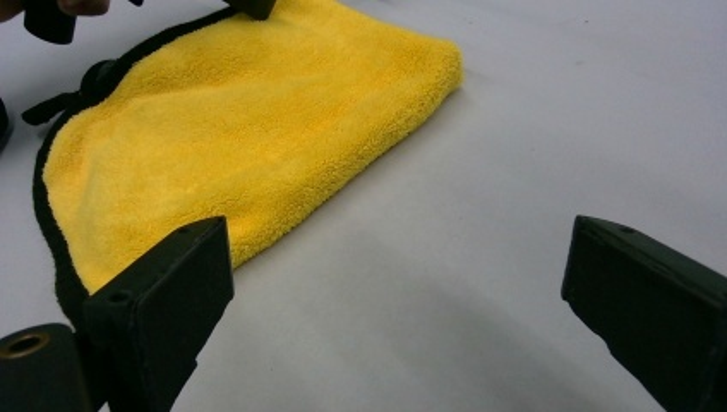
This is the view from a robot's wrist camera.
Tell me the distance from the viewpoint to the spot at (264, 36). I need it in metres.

0.224 metres

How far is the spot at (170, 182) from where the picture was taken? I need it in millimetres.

174 millimetres

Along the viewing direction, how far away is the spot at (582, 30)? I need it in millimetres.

218 millimetres

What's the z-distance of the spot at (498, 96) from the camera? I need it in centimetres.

19.6 centimetres

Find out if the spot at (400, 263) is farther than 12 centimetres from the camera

yep

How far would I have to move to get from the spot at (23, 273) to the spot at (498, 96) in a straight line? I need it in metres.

0.249 metres

